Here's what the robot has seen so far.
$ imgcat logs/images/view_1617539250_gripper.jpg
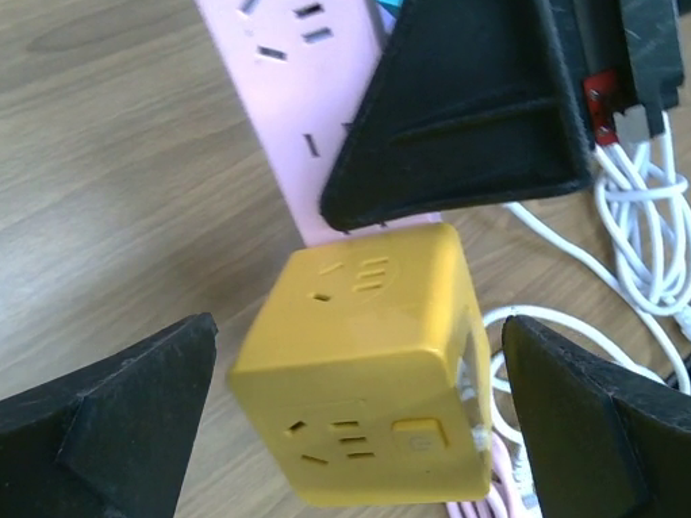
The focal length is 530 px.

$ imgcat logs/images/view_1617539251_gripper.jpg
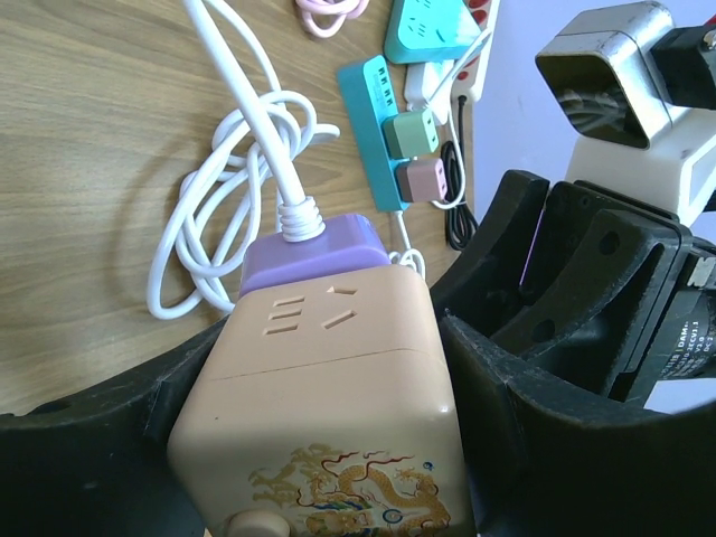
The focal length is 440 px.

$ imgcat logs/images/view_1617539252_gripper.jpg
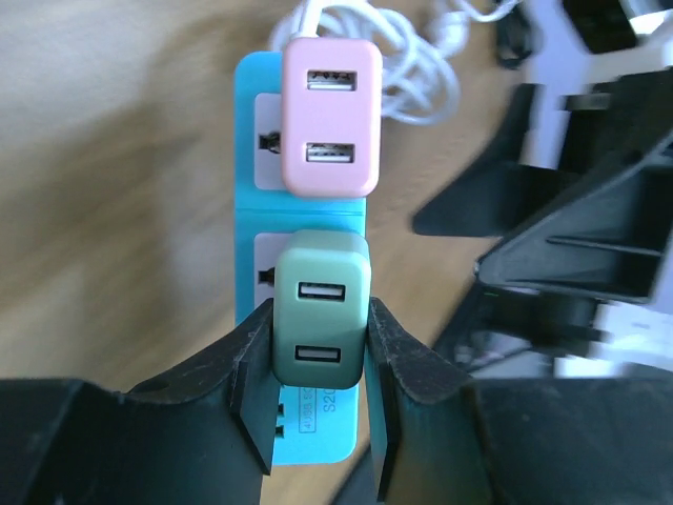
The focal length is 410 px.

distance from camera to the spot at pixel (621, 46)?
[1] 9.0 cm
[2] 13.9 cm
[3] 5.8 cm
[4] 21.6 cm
[4]
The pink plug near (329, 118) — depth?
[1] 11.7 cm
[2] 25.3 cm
[1]
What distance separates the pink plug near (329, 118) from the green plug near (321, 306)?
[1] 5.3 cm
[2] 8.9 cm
[1]
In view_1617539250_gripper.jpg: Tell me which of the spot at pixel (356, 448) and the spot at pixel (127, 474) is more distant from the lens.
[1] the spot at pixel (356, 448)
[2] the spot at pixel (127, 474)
[1]
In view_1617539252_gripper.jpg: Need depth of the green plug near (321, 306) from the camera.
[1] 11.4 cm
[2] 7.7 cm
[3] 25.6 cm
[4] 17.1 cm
[1]
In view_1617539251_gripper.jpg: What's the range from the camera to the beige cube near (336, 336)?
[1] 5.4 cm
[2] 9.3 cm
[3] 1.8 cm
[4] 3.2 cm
[2]
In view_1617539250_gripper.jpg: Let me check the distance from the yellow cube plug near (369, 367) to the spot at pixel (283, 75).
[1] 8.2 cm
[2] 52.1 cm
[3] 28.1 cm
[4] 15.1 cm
[1]
